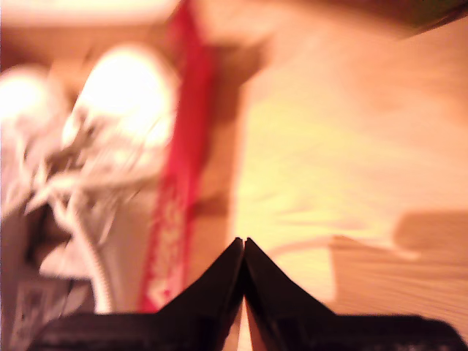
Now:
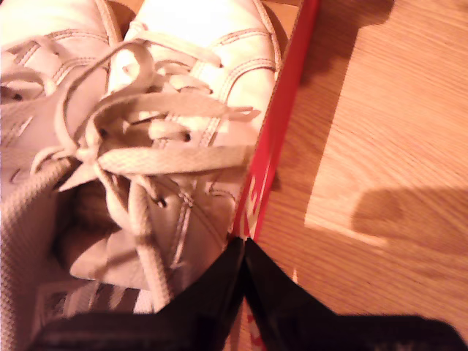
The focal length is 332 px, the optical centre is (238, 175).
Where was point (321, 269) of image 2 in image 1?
hidden
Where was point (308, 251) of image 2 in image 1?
hidden
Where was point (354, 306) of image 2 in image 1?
hidden
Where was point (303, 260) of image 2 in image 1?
hidden
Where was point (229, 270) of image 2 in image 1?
on the gripper
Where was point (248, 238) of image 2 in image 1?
on the gripper
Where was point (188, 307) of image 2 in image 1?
on the gripper
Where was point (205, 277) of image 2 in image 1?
on the gripper
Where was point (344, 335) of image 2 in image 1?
on the gripper
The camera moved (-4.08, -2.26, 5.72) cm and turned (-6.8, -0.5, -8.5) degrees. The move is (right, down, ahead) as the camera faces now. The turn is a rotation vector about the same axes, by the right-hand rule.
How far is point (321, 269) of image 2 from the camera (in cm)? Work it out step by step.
Same point in image 1: hidden, so can't triangulate
Depth by eye ≈ 19.3 cm
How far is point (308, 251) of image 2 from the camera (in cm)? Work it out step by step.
Same point in image 1: hidden, so can't triangulate
Depth by eye ≈ 19.6 cm
